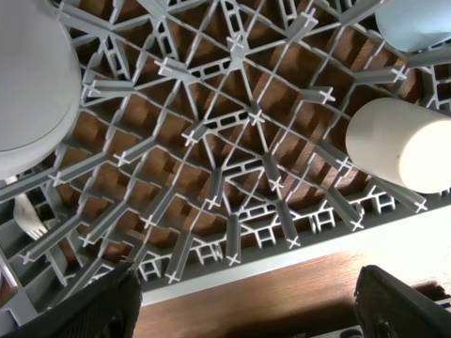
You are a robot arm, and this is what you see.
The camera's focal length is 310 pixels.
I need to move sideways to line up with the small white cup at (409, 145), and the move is 0.113 m right.
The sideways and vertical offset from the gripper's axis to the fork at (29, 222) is 0.222 m left and 0.104 m down.
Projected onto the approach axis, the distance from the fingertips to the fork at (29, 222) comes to 0.180 m.
